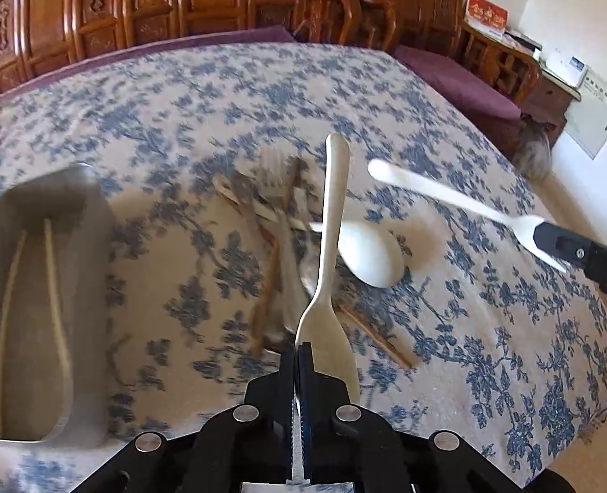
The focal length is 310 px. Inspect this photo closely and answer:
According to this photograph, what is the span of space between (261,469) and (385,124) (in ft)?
1.36

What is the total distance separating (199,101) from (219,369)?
35.2 cm

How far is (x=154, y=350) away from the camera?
17.9cm

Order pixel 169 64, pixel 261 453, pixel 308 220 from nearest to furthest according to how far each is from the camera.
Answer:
pixel 261 453
pixel 308 220
pixel 169 64

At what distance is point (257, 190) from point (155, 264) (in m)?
0.11

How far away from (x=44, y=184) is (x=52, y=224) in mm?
42

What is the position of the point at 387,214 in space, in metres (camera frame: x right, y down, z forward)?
(0.077, -0.030, 0.281)

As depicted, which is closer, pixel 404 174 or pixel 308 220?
pixel 404 174

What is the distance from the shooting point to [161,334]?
18.6cm

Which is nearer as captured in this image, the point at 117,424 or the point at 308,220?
the point at 117,424

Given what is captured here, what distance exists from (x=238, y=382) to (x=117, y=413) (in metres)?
0.08

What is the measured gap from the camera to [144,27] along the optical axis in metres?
0.88

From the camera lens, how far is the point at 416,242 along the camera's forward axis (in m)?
0.26

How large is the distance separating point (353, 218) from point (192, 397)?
192 mm

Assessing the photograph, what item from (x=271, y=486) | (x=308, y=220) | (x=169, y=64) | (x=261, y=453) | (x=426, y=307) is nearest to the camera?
(x=261, y=453)

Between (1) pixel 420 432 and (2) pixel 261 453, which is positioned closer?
(2) pixel 261 453

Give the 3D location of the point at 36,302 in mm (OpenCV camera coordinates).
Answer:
(-212, 39, 179)

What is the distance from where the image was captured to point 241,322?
0.20 m

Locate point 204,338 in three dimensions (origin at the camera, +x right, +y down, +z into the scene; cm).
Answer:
(-6.4, 5.9, 18.9)

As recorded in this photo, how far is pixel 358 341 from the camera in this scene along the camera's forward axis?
0.661 ft

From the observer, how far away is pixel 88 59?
0.85 m

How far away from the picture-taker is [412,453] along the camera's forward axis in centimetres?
6.4

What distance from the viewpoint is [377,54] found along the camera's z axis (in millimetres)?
630
